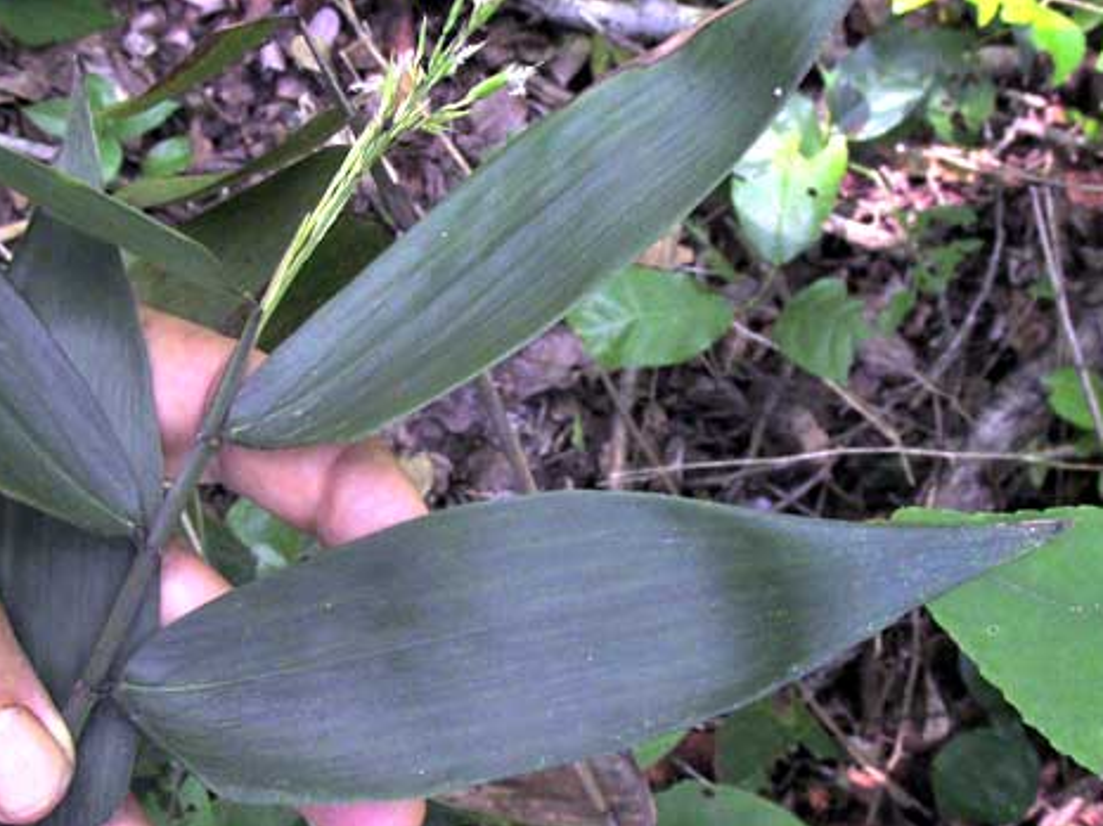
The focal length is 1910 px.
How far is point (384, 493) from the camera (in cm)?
36.2
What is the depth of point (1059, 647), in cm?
29.0
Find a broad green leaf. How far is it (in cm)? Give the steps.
Pixel: (519, 635)
Edges: (128, 713), (1052, 528)
Span in the image = √((1052 − 128)² + (713 − 528)²) = 942 px
True span ≈ 13.9 cm
Depth = focal length × true span / span in the image = 1910 × 13.9 / 942 = 28.2 cm
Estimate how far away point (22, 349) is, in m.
0.307
